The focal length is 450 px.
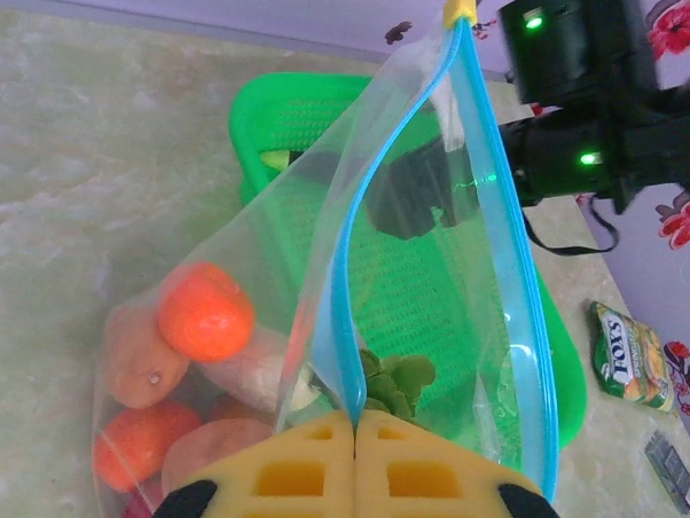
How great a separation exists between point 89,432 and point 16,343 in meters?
0.077

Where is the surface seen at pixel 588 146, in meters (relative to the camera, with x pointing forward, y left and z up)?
(0.259, -0.141, 0.065)

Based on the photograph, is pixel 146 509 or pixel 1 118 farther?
pixel 1 118

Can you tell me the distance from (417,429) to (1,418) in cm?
31.0

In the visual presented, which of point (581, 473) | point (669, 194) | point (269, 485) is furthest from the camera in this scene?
point (669, 194)

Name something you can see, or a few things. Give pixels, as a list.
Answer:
- blue zipper (504, 256)
- zip-top bag (430, 277)

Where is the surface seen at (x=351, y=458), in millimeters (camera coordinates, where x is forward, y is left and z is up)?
(70, -1, -31)

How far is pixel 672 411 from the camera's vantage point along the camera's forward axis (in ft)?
2.096

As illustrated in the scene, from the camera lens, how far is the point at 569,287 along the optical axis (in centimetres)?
64.2

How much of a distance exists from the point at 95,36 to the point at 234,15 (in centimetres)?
15.8

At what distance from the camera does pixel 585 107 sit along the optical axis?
26.0 cm

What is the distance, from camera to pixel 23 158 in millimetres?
343

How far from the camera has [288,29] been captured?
0.556 m

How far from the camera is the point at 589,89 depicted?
0.249 meters

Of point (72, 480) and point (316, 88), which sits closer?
point (72, 480)

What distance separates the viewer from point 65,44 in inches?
15.65

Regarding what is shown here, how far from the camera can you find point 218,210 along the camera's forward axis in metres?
0.409

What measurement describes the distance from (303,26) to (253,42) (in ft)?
0.249
